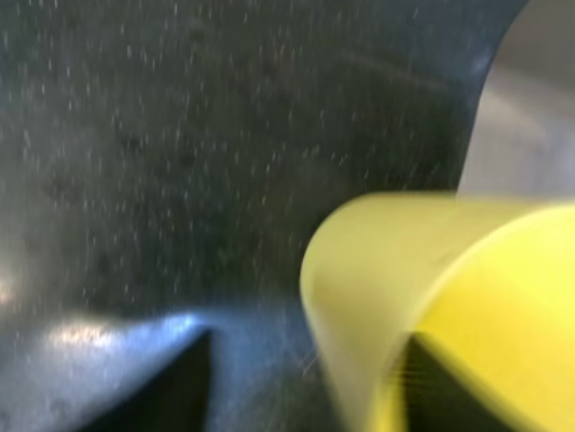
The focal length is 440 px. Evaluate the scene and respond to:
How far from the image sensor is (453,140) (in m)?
0.17

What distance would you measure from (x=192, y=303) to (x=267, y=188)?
0.151 feet

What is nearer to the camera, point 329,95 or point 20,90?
point 20,90

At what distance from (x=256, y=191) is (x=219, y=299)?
0.04 m

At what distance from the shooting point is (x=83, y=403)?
135 mm

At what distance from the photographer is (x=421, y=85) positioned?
0.16 metres

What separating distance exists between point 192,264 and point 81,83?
6.4cm

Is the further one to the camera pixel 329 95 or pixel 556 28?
pixel 556 28

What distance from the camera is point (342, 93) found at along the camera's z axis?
154 mm

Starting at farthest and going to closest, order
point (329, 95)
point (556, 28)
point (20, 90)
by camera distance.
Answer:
point (556, 28) > point (329, 95) > point (20, 90)

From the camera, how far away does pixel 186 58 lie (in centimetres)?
13.6

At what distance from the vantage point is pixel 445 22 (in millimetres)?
163

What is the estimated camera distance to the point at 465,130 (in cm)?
17.2

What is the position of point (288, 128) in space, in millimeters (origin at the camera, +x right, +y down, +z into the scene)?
(1, -30, 149)

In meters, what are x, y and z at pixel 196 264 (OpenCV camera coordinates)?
(-0.030, 0.016, 0.143)

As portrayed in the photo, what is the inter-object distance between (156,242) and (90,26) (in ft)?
0.22

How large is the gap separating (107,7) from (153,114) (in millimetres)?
32

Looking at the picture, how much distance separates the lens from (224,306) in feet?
0.48

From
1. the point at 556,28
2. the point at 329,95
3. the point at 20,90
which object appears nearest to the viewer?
the point at 20,90

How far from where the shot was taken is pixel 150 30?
0.13 metres

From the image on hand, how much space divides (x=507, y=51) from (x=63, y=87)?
0.16m

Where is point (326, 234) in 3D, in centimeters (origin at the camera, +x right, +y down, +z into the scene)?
(1.3, 0.6, 14.9)

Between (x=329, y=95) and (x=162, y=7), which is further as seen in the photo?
(x=329, y=95)
